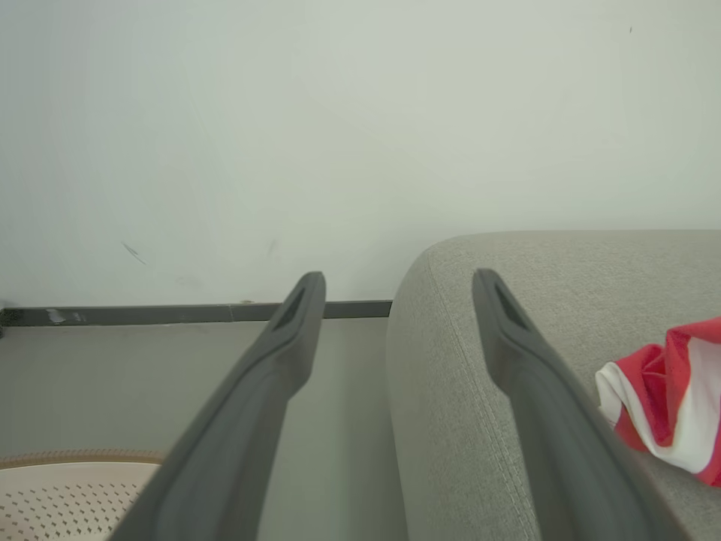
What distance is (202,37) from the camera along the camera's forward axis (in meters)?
0.607

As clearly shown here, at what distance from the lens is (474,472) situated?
263mm

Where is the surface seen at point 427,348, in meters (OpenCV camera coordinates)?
(0.072, 0.083, 0.389)

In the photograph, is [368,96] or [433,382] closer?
[433,382]

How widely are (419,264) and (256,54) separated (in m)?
0.429

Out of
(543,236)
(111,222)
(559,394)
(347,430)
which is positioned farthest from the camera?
(111,222)

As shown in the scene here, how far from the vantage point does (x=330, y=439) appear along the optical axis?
25.61 inches

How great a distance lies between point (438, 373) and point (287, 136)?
520mm

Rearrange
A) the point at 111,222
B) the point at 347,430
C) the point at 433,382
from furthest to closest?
the point at 111,222 → the point at 347,430 → the point at 433,382

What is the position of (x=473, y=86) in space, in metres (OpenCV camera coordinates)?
(0.195, -0.314, 0.651)

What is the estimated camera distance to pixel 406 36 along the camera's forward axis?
24.05 inches

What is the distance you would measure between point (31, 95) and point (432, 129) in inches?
26.61

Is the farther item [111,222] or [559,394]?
[111,222]

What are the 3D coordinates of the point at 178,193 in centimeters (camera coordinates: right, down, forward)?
(-34.6, -14.6, 73.8)

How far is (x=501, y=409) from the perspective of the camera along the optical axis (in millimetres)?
269

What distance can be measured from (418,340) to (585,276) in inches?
7.44

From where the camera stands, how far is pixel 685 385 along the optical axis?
182 millimetres

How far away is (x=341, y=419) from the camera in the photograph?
684 mm

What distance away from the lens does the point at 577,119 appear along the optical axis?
680 millimetres

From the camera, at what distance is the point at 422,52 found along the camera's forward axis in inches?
24.54

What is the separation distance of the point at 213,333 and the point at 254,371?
86.1 cm

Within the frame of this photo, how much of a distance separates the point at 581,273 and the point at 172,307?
2.730ft

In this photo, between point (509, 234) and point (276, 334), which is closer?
point (276, 334)
